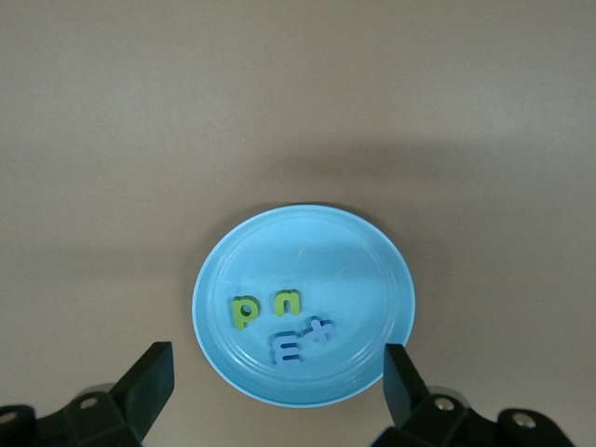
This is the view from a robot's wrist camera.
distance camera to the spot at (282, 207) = 11.8 inches
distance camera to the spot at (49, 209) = 12.5 inches
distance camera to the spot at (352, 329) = 14.0 inches
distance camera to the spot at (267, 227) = 12.7 inches
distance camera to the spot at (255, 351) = 14.0 inches
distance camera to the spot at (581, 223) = 13.6 inches
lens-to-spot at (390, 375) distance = 5.5 inches
